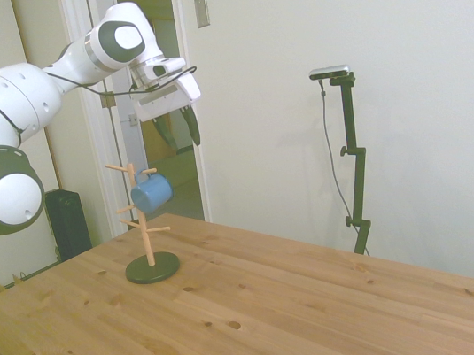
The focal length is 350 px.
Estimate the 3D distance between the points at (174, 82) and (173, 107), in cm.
6.4
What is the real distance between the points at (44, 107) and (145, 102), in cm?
33.4
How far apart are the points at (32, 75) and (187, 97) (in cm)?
32.7
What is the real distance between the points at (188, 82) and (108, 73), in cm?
17.4
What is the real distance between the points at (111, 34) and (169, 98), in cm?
18.9
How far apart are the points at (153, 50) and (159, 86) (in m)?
0.08
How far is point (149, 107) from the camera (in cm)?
87.3
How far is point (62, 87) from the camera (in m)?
0.72
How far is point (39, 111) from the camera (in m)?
0.56
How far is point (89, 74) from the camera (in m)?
0.77
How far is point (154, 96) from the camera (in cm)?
84.8
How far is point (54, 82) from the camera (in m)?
0.59
